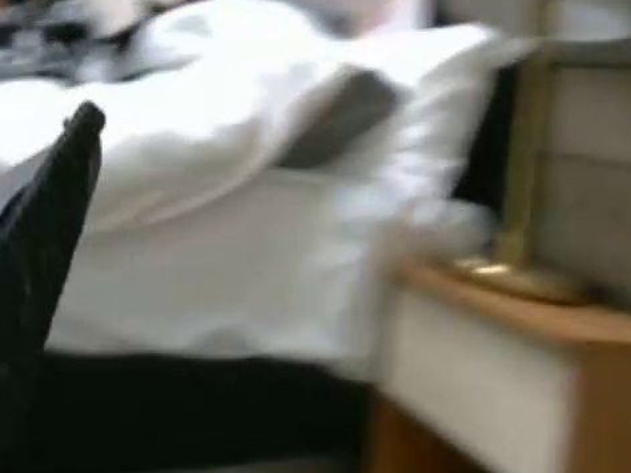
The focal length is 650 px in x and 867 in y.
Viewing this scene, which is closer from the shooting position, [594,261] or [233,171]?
[233,171]

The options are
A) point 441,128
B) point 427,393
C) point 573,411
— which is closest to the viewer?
point 573,411

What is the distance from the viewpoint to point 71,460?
853 mm

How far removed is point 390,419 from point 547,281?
1.042ft

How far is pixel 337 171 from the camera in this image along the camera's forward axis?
109.2cm

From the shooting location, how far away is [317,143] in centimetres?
108.4

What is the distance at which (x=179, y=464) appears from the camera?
94.4 cm

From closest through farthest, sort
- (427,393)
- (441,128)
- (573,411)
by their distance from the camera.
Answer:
(573,411) < (427,393) < (441,128)

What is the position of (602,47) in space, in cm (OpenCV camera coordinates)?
(49.3, -24.3, 108.2)

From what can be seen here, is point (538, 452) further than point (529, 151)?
No

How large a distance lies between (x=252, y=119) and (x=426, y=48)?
454mm

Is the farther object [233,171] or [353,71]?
[353,71]

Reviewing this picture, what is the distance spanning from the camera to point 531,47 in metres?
1.025

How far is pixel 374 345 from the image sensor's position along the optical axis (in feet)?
3.466

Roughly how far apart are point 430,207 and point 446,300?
0.172 meters

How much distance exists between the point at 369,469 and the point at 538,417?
384 millimetres

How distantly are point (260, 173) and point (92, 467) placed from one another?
0.363 meters

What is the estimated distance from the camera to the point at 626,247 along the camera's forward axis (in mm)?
1045

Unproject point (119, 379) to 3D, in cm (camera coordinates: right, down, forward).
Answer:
(-25.7, 13.8, 86.6)

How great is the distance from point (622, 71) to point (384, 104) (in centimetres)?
40.2

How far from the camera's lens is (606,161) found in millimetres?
1076

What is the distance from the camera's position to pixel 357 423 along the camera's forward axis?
1.126m

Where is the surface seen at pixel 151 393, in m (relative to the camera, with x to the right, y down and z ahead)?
(-0.223, 0.158, 0.897)
